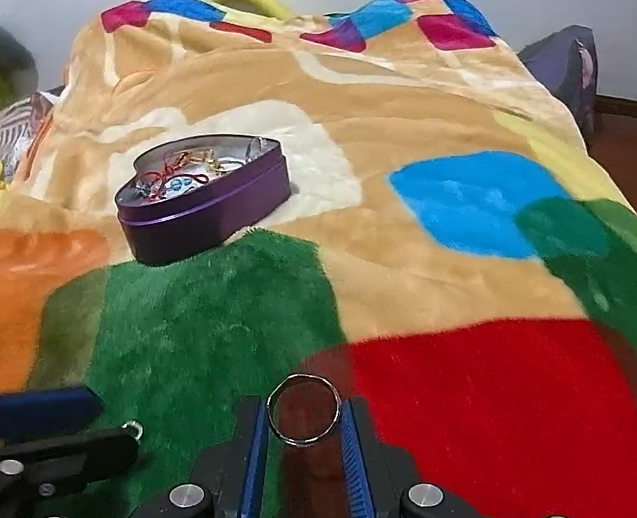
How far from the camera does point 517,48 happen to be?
1.36 m

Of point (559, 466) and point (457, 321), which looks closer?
point (559, 466)

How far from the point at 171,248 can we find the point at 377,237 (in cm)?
10.5

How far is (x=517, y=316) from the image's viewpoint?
0.530ft

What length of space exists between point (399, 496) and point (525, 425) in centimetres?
7.7

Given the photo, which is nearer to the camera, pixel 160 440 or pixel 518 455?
pixel 518 455

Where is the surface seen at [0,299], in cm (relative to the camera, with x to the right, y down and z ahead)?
(-16.8, 1.7, 18.9)

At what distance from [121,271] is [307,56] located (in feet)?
0.94

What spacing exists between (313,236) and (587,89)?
1362 millimetres

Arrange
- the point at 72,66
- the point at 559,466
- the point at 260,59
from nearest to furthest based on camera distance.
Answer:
the point at 559,466 < the point at 260,59 < the point at 72,66

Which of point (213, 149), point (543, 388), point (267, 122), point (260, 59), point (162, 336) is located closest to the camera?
point (543, 388)

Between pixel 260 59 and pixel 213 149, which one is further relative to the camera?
pixel 260 59

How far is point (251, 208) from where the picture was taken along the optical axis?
238 mm

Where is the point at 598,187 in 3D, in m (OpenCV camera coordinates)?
(0.186, -0.052, 0.249)

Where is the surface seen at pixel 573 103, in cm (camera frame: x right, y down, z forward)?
(79.3, -50.0, 115.5)

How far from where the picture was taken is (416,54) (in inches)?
24.95

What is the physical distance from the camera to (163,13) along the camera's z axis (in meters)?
0.62

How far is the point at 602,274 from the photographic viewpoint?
18.6 cm

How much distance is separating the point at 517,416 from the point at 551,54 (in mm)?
1429

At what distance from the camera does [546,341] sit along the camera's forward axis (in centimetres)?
15.2

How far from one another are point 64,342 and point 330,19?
0.79m

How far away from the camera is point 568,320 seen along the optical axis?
159mm

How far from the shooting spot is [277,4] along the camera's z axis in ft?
4.32
